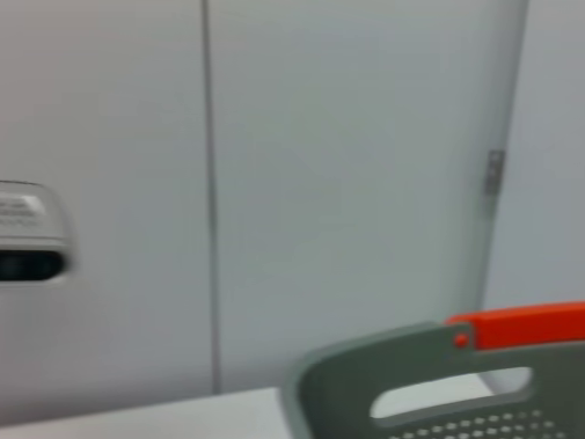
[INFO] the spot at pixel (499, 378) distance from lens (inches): 27
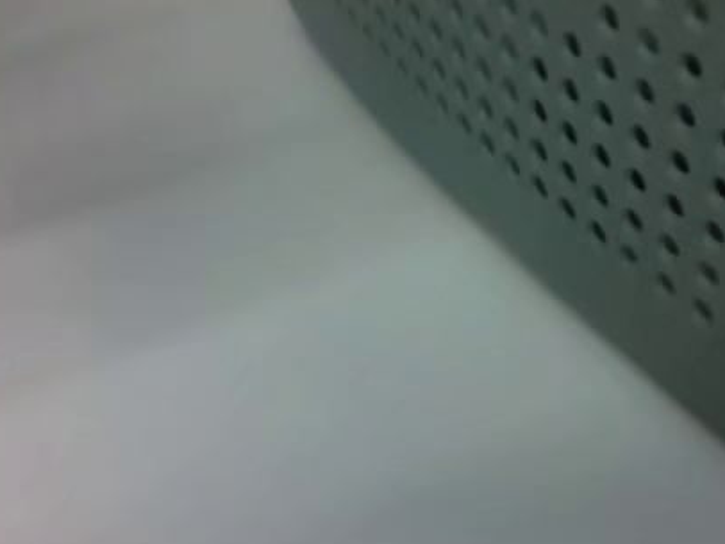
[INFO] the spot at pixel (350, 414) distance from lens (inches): 10
